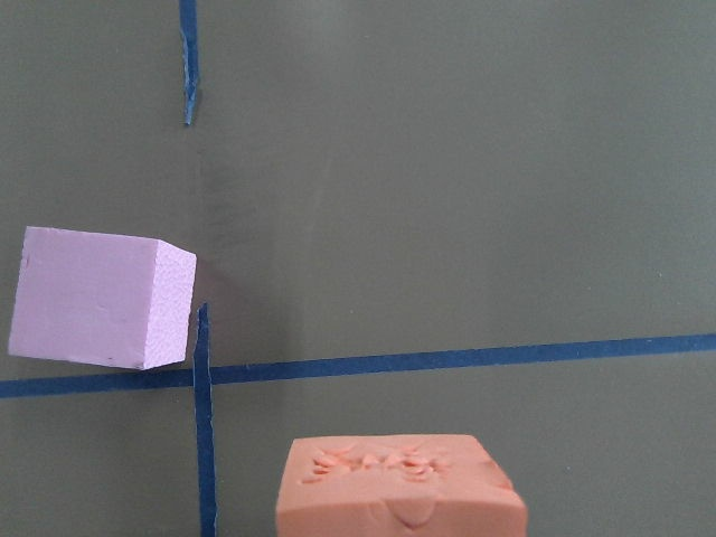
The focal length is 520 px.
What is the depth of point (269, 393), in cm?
28.9
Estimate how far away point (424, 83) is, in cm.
30.7
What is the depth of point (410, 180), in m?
0.302
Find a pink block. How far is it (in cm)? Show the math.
Position in the image: (99, 297)
Endpoints: (95, 365), (110, 234)
Apparent size = √((110 - 95)² + (365 - 234)²) = 132 px
Physical size ≈ 5.9 cm
Distance from the camera = focal length × physical size / apparent size = 520 × 5.9 / 132 = 23.2 cm
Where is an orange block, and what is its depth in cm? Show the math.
Position in the image: (401, 487)
Endpoints: (280, 485), (512, 485)
Apparent size = 512 - 280 = 232 px
Physical size ≈ 6.1 cm
Distance from the camera = focal length × physical size / apparent size = 520 × 6.1 / 232 = 13.7 cm
